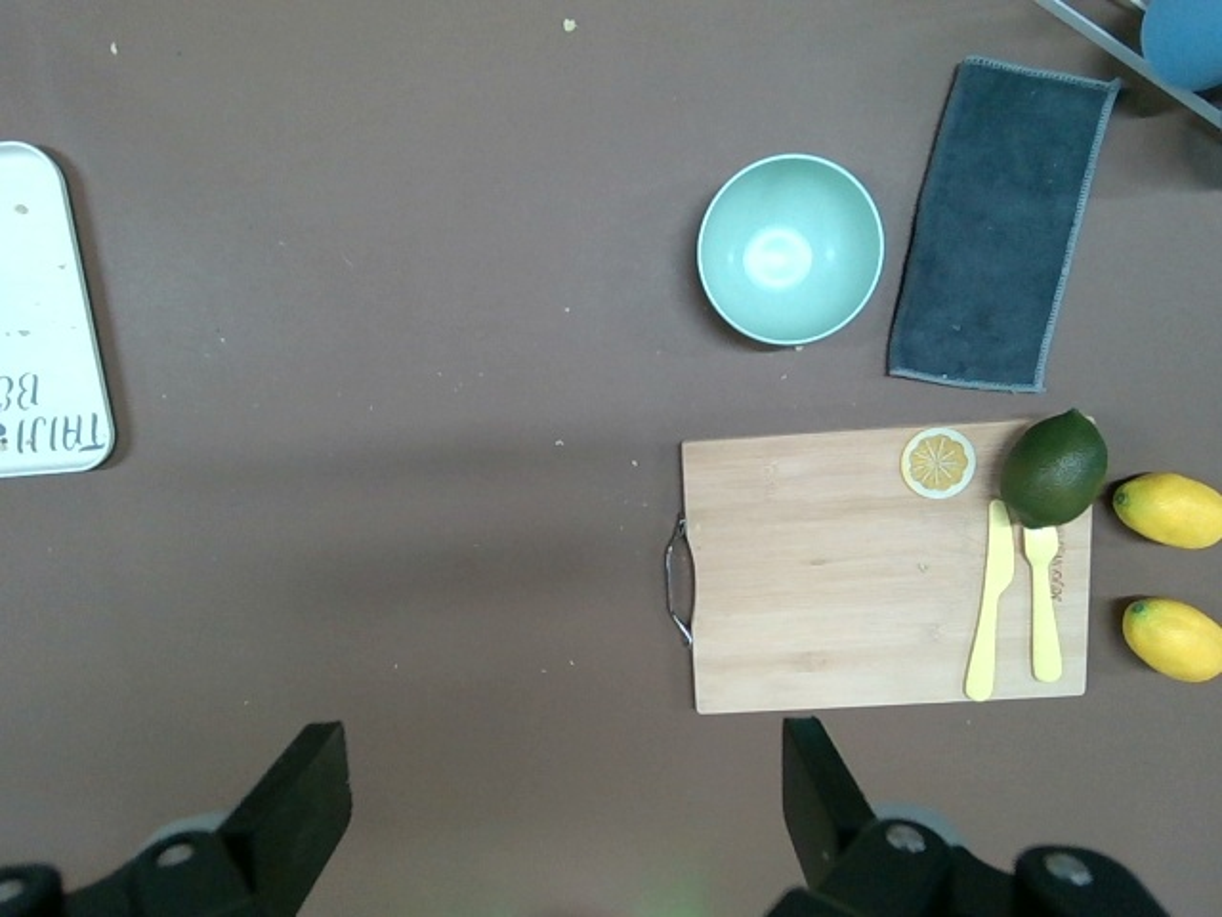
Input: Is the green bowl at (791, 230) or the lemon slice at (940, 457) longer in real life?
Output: green bowl
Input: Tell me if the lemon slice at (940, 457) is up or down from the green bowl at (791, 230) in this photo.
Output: down
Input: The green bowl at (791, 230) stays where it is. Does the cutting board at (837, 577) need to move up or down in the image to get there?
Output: up
